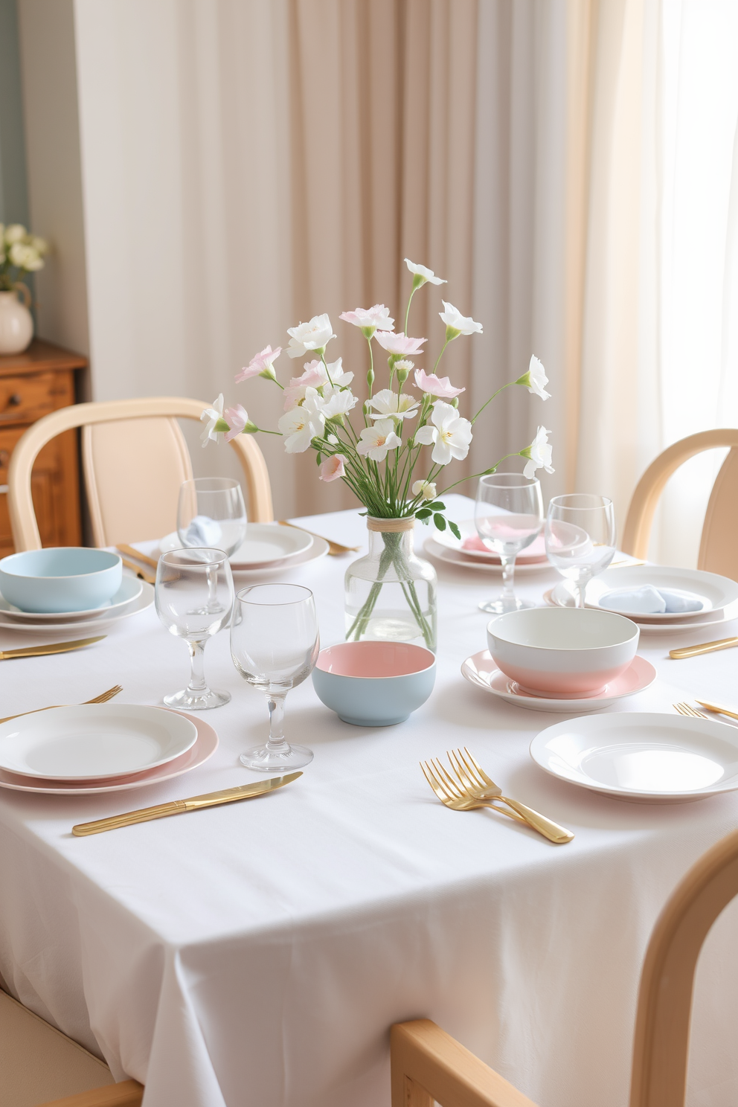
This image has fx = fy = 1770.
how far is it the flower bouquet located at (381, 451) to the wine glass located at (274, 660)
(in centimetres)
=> Around 26.7 centimetres, point to point.
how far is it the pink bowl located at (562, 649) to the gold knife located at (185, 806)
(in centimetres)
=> Around 44.5 centimetres, point to point.
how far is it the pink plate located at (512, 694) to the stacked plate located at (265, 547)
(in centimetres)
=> Around 63.0 centimetres, point to point.
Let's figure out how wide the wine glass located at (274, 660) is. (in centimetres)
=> Roughly 7.8 centimetres.
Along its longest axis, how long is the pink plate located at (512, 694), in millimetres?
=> It's about 201 millimetres long.
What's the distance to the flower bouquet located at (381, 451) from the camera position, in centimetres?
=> About 181.6 centimetres.
